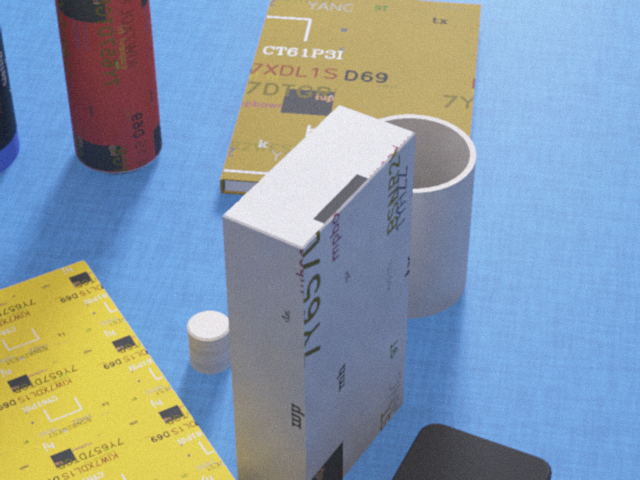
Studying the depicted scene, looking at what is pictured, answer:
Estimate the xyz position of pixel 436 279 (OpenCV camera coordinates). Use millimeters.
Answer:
(62, 21, 811)

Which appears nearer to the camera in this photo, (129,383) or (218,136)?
(129,383)

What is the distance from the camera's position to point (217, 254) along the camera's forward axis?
0.865 m

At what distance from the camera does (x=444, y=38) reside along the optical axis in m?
1.012

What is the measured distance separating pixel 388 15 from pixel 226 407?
1.187 ft

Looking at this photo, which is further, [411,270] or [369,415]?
[411,270]

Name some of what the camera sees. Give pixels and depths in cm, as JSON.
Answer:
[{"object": "cylinder", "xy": [209, 342], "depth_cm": 77.7}, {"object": "box", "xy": [320, 299], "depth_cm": 64.0}]

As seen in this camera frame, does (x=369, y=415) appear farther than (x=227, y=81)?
No

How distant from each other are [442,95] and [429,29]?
0.076 m

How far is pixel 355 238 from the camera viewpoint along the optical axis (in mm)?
649

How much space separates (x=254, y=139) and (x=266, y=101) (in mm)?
40

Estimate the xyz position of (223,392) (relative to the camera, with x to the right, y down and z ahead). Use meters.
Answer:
(-0.049, 0.078, 0.784)

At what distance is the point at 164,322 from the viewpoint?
2.701 ft

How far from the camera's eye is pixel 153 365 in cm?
77.8

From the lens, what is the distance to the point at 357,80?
0.976 m

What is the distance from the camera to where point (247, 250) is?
627 millimetres

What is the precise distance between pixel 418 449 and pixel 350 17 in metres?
0.384

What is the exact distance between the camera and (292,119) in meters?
0.944
